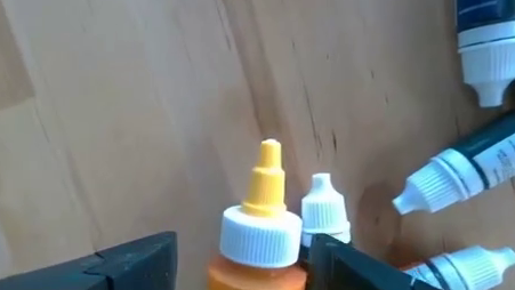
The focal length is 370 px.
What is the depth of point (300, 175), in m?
0.14
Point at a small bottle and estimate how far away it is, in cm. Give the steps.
Location: (512, 144)
Edge pixels: (459, 142), (484, 188)
Span in pixels = sqrt((484 - 459)^2 + (188 - 142)^2) = 52 px
Physical span: about 1.7 cm
Distance = focal length * physical span / span in pixels = 370 * 1.7 / 52 = 12.1 cm
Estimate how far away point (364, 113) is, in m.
0.14
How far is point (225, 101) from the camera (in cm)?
14.1
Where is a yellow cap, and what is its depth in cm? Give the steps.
Location: (264, 204)
Edge pixels: (264, 141), (264, 216)
Span in pixels = 216 - 141 = 75 px
Physical span: about 2.5 cm
Distance = focal length * physical span / span in pixels = 370 * 2.5 / 75 = 12.3 cm
